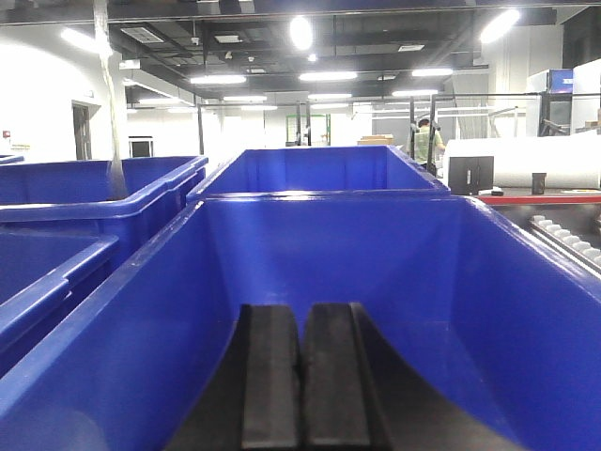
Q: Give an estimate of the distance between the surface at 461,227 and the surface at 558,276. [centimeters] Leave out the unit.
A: 22.3
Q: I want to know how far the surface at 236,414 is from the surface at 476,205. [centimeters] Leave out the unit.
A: 50.3
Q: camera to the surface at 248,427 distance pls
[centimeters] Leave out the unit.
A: 7.4
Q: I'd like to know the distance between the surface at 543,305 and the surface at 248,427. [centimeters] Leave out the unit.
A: 35.3
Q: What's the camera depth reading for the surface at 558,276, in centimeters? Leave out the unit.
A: 34.4
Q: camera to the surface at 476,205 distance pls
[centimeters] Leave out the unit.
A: 53.2
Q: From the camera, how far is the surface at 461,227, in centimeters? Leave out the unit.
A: 56.5
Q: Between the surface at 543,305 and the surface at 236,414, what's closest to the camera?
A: surface at 236,414
